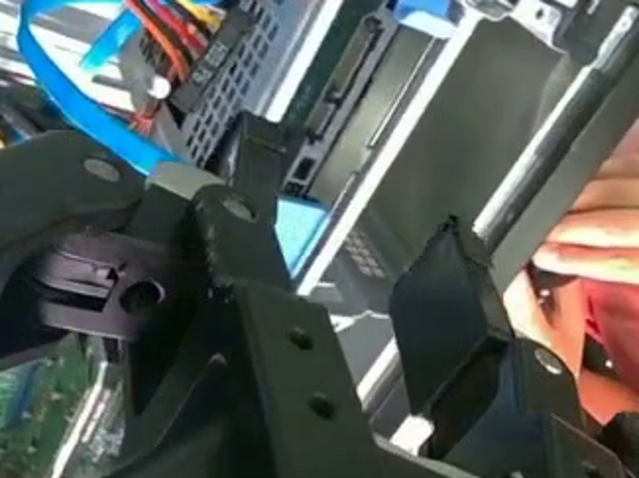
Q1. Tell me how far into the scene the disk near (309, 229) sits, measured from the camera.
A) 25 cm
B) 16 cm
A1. A

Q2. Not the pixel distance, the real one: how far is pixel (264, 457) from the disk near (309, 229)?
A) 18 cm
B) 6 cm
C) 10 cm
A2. A

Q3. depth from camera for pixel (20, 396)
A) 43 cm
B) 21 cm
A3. A

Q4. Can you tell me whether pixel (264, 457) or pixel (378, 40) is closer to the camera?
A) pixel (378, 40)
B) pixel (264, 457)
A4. B

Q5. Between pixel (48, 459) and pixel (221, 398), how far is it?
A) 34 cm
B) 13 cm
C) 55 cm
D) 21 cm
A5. A

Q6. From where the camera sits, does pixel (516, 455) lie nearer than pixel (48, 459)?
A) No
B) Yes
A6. B

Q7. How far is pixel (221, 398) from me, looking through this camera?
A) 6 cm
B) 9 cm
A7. B

